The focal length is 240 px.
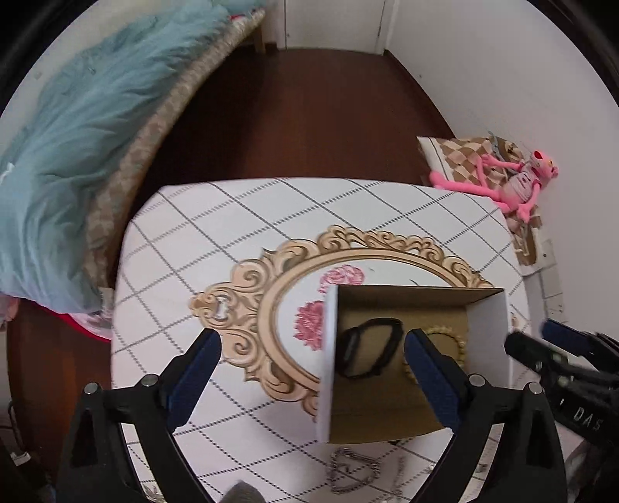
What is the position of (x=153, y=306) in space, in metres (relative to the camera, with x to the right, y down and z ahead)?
(-0.183, 0.051, 0.230)

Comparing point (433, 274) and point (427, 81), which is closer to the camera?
point (433, 274)

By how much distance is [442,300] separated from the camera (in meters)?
0.207

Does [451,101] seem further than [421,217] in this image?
Yes

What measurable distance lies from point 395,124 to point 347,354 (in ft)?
4.050

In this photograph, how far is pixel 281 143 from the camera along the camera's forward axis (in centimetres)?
93.6

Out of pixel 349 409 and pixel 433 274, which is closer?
pixel 349 409

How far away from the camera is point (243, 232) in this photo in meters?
0.266

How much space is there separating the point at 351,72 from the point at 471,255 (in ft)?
5.400

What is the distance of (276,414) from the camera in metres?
0.198

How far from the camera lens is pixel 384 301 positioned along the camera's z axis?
210 millimetres

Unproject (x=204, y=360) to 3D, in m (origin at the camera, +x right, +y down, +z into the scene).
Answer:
(-0.046, 0.042, 0.089)

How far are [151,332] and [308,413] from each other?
0.631 ft

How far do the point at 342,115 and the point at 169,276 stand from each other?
1.144 m

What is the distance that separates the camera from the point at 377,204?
0.938ft

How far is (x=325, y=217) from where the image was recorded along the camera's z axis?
277 mm

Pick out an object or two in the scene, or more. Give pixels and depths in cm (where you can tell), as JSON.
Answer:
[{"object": "dark wooden floor", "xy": [310, 116], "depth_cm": 101.7}, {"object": "black watch", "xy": [368, 348], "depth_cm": 22.2}, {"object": "blue quilt", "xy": [77, 155]}, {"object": "bench", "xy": [348, 209], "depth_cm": 28.2}]

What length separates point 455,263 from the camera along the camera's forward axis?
10.29 inches
